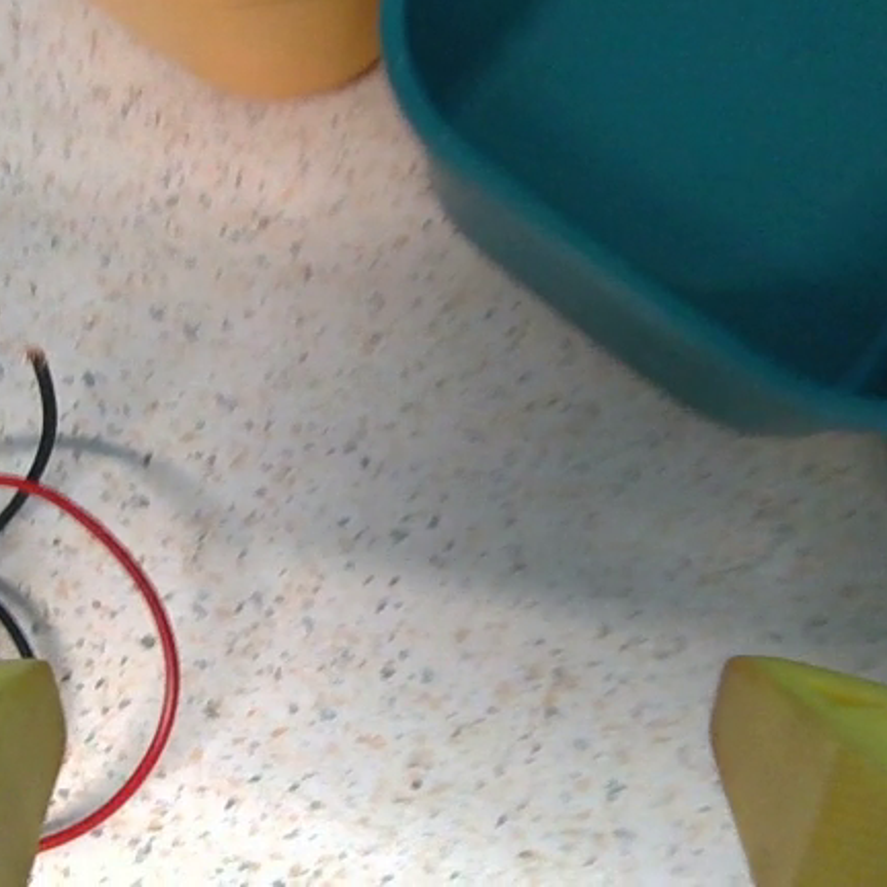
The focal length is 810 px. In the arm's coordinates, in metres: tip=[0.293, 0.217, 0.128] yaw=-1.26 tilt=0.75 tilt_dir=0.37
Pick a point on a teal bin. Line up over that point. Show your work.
Teal bin: at (729, 126)
Where the gripper would land: (409, 668)
Gap right in the picture ≈ 0.094 m
Gap up in the picture ≈ 0.148 m
Picture right, in the arm's axes = (cos(yaw), sin(yaw)) = (cos(-1.26), sin(-1.26)) = (0.306, -0.952)
Picture up, in the arm's axes = (-sin(yaw), cos(yaw)) = (0.952, 0.306)
Move = gap right × picture right + gap up × picture up = 0.094 × (0.306, -0.952) + 0.148 × (0.952, 0.306) = (0.170, -0.044) m
Goal = tip + move = (0.293, 0.217) + (0.170, -0.044) = (0.463, 0.173) m
Length of the move = √(0.170² + (-0.044)²) = 0.176 m
Lined up to begin with (within 0.02 m)? 0.176 ≥ 0.02, so no
